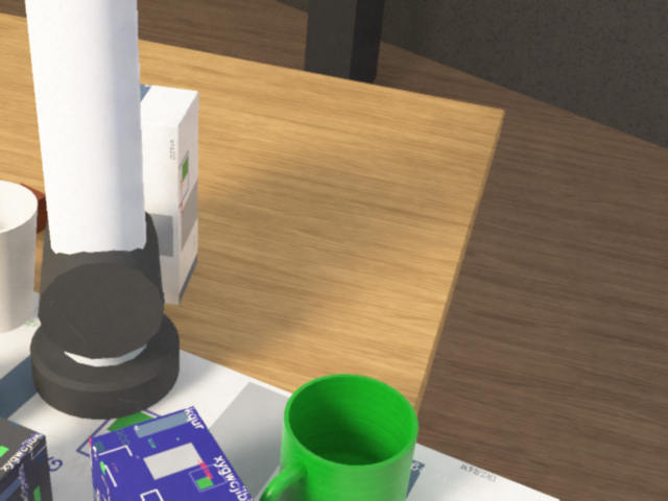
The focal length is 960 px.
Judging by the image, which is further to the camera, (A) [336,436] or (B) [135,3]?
(A) [336,436]

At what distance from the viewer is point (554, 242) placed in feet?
7.517

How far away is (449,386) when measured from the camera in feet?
6.009

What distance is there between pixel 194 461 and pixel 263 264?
32.6 centimetres

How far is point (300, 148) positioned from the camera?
107.8cm

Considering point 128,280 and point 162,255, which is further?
point 162,255

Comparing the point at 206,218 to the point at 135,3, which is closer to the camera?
the point at 135,3

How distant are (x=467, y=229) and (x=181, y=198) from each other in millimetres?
322

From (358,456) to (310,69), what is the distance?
2.028 metres

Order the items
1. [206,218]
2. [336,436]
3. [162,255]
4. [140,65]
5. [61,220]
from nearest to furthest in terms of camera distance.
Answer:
[61,220] < [336,436] < [162,255] < [206,218] < [140,65]

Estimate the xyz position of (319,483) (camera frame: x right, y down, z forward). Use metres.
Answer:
(-0.009, 0.144, 0.594)

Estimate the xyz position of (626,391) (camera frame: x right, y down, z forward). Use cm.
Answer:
(56.7, 27.4, 186.3)

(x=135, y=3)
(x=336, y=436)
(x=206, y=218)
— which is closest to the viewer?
(x=135, y=3)

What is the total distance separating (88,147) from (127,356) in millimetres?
177

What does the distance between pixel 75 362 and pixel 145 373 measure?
5.2 centimetres

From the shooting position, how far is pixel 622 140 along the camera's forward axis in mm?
2784

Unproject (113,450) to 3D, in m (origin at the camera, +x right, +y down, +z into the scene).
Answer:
(-0.134, 0.121, 0.583)

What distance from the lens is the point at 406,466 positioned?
0.607m

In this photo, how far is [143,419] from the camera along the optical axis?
0.708m

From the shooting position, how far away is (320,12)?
2.518 m

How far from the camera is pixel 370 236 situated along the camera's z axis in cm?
94.0

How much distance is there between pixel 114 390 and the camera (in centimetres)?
68.6

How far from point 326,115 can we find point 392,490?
63.2cm
